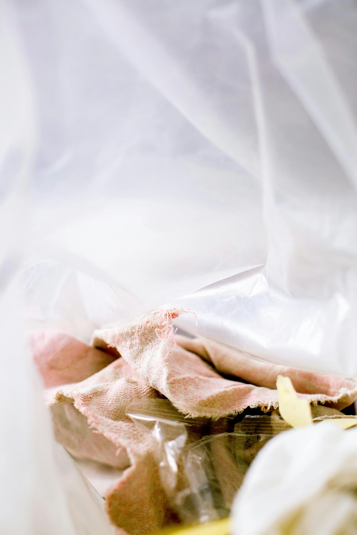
Calculate the distance from the yellow peel fragment at (292, 404) to the clear plastic wrapper at (202, 456). (Unit: m)
0.095

Calculate the distance from the spot at (226, 220) to the stained pink fabric at (114, 442). (Unit: m)
0.175

Calculate the distance from the spot at (140, 215) to the spot at (314, 309). (Unit: m)
0.145

Out of the yellow peel fragment at (292, 404) and the clear plastic wrapper at (202, 456), which one is the farther away?
clear plastic wrapper

Camera distance of the stained pink fabric at (114, 442)? (Unit: m)
0.359

